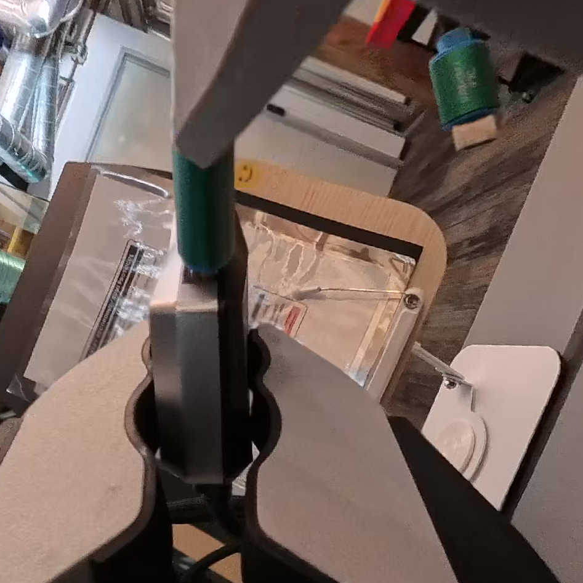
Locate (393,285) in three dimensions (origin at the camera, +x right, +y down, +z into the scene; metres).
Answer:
(0.076, 0.000, 0.412)

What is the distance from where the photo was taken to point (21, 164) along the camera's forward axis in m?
3.078

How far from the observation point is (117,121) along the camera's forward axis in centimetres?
405.4

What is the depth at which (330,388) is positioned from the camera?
10.2cm

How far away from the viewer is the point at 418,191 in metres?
3.698

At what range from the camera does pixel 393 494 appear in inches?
3.06

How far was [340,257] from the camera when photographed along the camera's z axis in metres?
0.427

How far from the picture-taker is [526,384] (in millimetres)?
453

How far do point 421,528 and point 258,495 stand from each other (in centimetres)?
2.4

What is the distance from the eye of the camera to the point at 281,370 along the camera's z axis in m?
0.106

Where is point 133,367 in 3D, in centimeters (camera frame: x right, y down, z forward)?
(-3.4, 1.7, 10.2)
